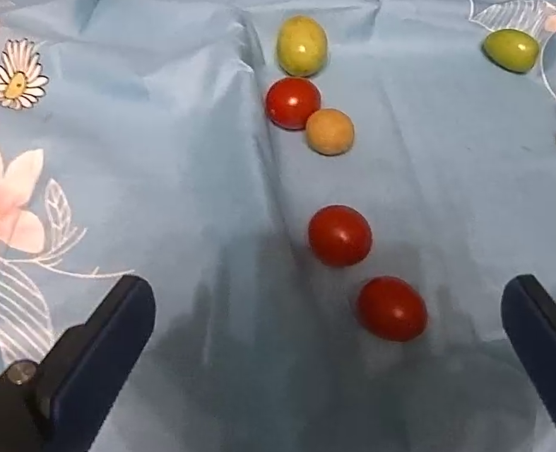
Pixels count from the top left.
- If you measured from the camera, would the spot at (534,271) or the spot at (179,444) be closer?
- The spot at (179,444)
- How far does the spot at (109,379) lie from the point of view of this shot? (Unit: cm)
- 8.8 centimeters
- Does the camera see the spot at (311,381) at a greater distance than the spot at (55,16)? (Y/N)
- N
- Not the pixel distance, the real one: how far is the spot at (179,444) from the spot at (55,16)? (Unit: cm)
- 32.3 centimeters
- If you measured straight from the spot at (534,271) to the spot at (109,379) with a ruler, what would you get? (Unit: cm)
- 19.7 centimeters
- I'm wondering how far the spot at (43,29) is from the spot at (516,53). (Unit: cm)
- 37.7 centimeters
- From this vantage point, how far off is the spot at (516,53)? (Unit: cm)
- 27.8 centimeters
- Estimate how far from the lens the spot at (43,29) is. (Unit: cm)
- 28.3 centimeters
